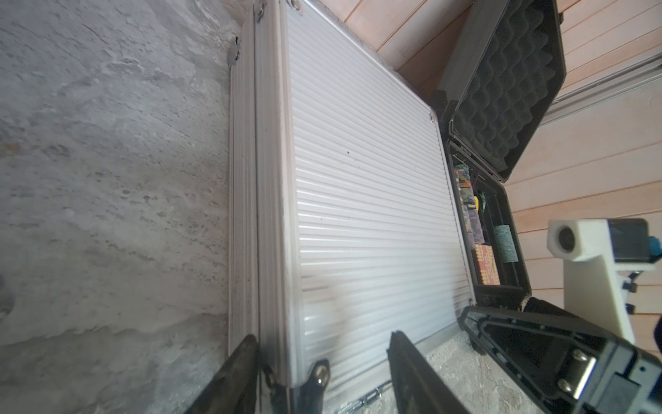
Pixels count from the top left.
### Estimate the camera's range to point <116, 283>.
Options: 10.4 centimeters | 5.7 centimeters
10.4 centimeters

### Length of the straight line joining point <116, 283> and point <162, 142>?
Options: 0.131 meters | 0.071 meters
0.071 meters

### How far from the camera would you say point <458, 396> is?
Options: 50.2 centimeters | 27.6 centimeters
27.6 centimeters

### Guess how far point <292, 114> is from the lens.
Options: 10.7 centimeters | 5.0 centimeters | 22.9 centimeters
10.7 centimeters

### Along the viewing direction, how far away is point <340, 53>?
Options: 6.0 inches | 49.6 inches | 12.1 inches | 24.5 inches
6.0 inches

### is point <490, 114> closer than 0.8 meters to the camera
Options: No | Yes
Yes

